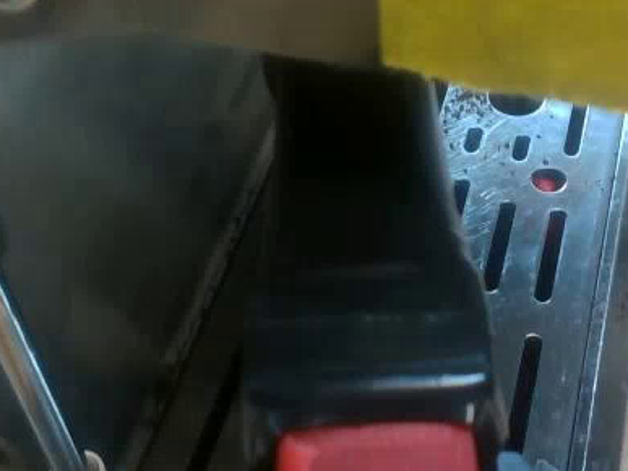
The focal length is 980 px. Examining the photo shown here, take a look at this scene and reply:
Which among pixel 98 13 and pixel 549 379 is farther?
pixel 549 379

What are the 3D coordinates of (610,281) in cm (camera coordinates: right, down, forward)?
(8.8, 1.4, 29.1)

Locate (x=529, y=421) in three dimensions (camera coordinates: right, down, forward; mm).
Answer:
(58, 50, 261)

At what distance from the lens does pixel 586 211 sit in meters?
0.309

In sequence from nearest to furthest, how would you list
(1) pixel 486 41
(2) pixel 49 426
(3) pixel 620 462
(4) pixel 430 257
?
(1) pixel 486 41 < (4) pixel 430 257 < (2) pixel 49 426 < (3) pixel 620 462

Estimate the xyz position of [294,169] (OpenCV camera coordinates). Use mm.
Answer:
(-2, -8, 121)

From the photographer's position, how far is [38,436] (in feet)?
0.677

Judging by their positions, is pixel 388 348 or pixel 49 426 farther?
pixel 49 426

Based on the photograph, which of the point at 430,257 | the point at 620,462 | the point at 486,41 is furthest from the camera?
the point at 620,462

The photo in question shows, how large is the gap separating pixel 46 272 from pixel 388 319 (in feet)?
0.416

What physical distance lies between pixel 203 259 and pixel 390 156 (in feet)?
0.595

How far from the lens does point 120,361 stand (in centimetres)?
25.3

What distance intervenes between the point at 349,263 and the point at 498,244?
0.200 metres

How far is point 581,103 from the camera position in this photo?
90 mm

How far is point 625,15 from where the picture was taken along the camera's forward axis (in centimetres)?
8.3

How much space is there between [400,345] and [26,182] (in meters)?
0.122

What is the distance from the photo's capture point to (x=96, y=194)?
0.232 meters

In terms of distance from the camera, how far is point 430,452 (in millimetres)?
95

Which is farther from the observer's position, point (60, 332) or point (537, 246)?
point (537, 246)

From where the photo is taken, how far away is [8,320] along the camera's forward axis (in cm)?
17.9

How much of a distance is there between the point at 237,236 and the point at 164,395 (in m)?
0.061

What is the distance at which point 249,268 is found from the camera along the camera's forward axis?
301mm

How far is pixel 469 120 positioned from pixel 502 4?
0.841ft
